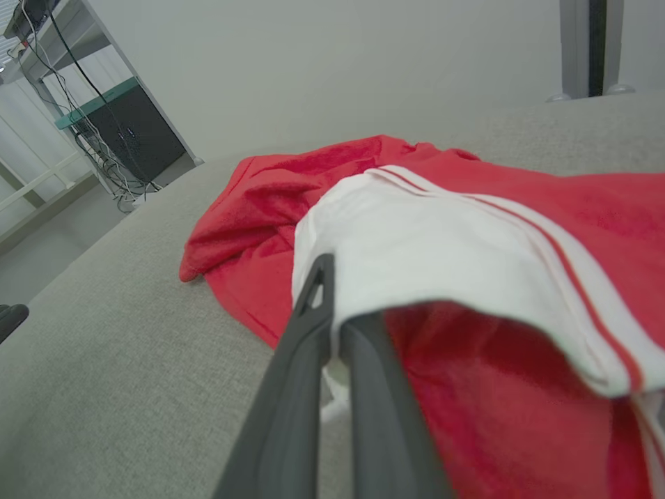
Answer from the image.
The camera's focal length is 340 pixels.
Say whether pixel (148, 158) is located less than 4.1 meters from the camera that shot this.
Yes.

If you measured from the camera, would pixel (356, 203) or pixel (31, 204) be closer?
Pixel (356, 203).

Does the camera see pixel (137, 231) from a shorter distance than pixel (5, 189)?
Yes.

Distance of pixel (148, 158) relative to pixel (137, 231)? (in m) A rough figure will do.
1.6 meters.

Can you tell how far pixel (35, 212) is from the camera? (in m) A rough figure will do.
2.1 meters.

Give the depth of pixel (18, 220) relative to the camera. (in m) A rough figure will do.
2.1 meters.

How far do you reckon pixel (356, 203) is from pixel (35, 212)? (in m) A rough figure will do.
2.7 meters.

